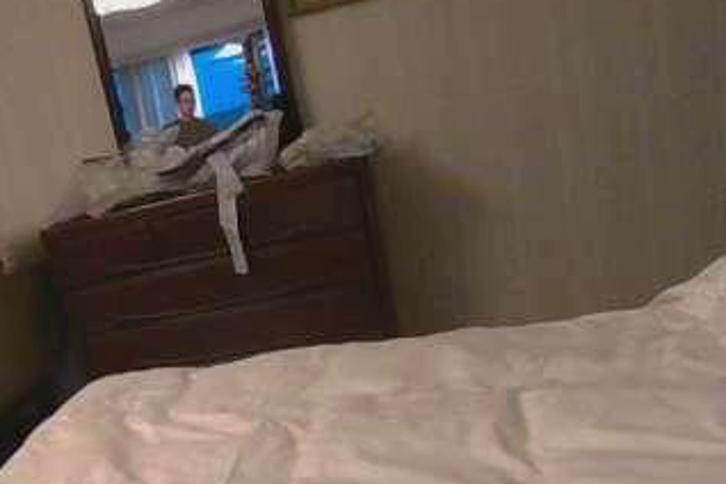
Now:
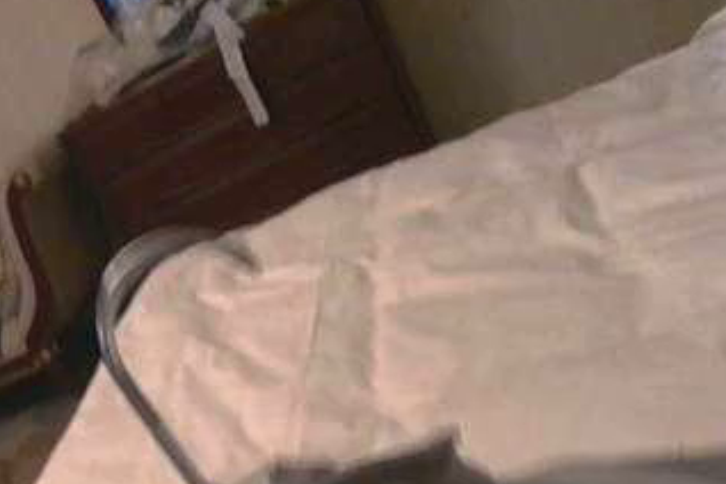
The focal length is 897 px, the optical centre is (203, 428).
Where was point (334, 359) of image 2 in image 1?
out of view
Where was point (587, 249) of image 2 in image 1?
[512, 475]
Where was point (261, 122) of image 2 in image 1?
[240, 272]
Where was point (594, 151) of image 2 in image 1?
[539, 382]
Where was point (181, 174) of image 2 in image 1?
[150, 301]
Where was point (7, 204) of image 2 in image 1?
out of view
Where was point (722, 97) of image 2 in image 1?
[666, 362]
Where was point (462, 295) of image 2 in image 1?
out of view
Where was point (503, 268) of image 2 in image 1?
[426, 470]
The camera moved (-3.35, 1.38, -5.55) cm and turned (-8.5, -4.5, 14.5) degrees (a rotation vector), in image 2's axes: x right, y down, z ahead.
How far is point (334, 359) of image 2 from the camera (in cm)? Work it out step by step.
Match in image 1: out of view, so can't triangulate
Depth by eye ≈ 106.0 cm
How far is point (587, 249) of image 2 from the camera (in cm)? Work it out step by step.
Match in image 1: (512, 475)
Lens distortion: small
Without the rotation = (512, 475) rotated by (8.5, 4.5, -14.5) degrees = (581, 251)
Shift in x = 581 − 587 = -6 px, too small to triangulate
Depth by eye ≈ 99.7 cm
